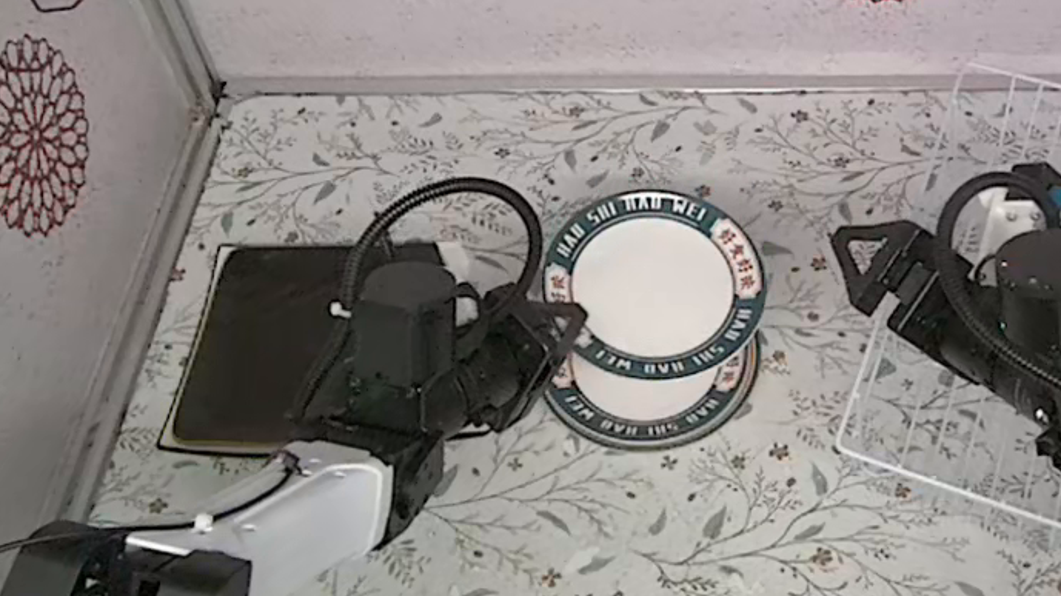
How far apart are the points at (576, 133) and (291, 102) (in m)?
0.309
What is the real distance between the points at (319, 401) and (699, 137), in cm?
56.9
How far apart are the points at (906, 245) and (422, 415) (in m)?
0.323
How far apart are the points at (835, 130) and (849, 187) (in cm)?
7.3
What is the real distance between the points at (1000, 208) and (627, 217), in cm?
33.3
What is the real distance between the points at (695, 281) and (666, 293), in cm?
2.9
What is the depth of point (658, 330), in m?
0.914
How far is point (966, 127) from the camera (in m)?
1.211
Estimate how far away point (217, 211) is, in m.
1.128
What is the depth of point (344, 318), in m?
0.702
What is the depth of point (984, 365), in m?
0.702
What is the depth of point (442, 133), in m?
1.194
